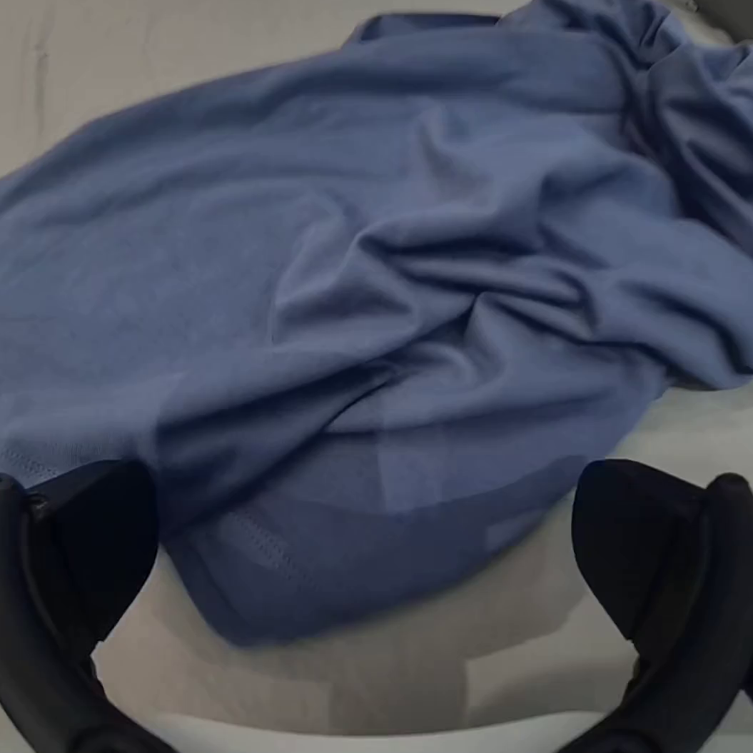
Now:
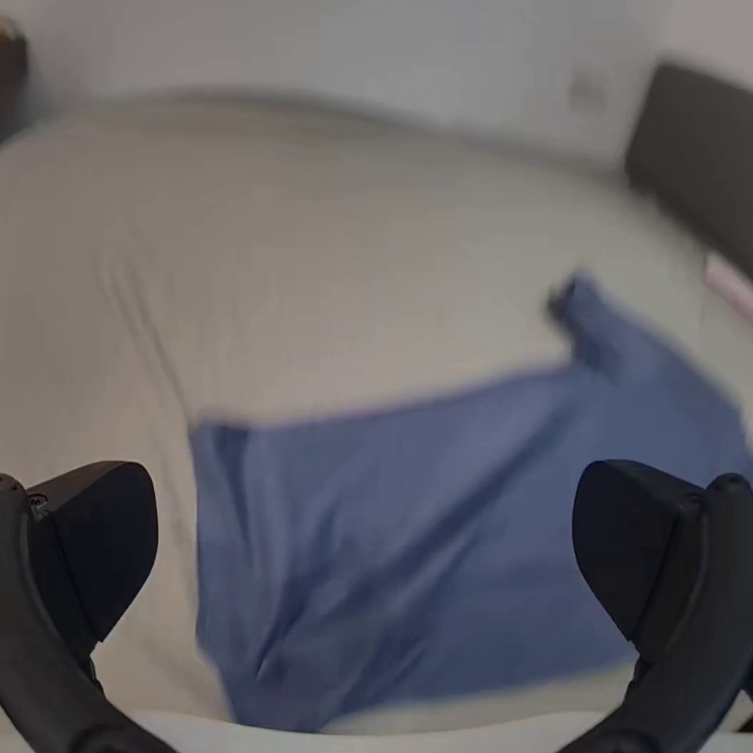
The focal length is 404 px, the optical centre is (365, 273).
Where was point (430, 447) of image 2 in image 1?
[411, 155]
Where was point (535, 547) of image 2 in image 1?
[608, 365]
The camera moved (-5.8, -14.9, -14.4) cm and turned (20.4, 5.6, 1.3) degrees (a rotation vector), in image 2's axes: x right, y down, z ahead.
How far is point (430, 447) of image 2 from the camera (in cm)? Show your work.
Same point in image 1: (411, 155)
Lens distortion: too large to triangulate
Depth by eye ~ 35.1 cm
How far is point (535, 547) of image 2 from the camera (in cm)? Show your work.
Same point in image 1: (608, 365)
Lens distortion: too large to triangulate
Depth by eye ~ 27.6 cm
